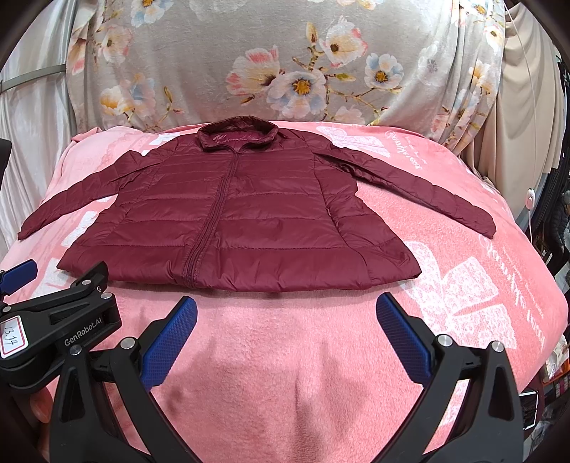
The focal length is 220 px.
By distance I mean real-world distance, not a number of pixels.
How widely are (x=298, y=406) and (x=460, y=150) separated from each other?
108.5 cm

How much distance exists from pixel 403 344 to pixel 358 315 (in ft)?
0.490

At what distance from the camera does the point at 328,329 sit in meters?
0.203

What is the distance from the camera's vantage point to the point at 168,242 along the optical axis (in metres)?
0.248

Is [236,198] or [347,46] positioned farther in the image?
[347,46]

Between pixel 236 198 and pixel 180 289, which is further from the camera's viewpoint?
pixel 236 198

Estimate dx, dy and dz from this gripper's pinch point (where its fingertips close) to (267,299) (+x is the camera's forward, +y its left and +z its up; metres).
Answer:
(0.099, 0.020, -0.038)

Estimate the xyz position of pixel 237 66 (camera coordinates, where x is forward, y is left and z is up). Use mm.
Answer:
(539, 149, 521)

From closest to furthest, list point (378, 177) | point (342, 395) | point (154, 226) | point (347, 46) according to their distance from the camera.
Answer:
1. point (342, 395)
2. point (154, 226)
3. point (378, 177)
4. point (347, 46)

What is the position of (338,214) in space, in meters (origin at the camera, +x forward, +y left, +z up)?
(0.324, -0.081, 0.024)

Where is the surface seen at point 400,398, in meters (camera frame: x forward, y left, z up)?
(0.137, -0.107, -0.155)

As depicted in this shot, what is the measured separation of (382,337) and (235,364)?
0.149 metres

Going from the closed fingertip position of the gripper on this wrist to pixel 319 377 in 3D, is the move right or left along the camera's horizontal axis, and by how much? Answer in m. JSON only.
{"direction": "right", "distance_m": 0.030}

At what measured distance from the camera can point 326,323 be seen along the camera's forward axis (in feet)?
0.682

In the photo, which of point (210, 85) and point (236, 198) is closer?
point (236, 198)

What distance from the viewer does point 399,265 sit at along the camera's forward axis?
0.783 feet

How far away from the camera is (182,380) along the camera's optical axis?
0.149 meters

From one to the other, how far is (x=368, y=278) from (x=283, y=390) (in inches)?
5.65

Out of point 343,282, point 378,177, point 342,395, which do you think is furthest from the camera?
point 378,177

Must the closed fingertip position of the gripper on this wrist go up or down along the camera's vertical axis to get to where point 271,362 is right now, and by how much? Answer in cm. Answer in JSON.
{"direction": "down", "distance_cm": 8.3}

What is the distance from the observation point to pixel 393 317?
87 millimetres

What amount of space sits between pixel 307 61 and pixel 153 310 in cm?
76.7

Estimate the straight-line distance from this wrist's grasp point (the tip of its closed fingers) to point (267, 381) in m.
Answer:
0.101

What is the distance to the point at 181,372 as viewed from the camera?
15.5cm

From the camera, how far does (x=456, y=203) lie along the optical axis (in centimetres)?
40.5

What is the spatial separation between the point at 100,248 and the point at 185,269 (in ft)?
0.523

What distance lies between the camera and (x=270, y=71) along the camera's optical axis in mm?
572
